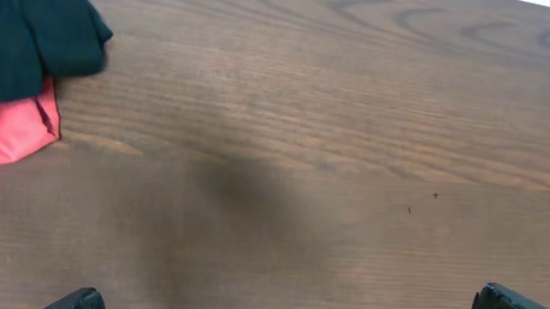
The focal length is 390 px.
Query: Estimate the distance from the camera to the spot at pixel x=359, y=77.
A) 12.1 cm B) 6.2 cm C) 23.7 cm D) 46.3 cm
Result: D
Query: how far away is the spot at pixel x=149, y=191 from the camera in this shot
A) 34.2 cm B) 11.7 cm C) 20.0 cm
Result: A
Query: Looking at this photo, would you say the spot at pixel x=450, y=213 is nearer to the camera than the spot at pixel x=482, y=93?
A) No B) Yes
Result: B
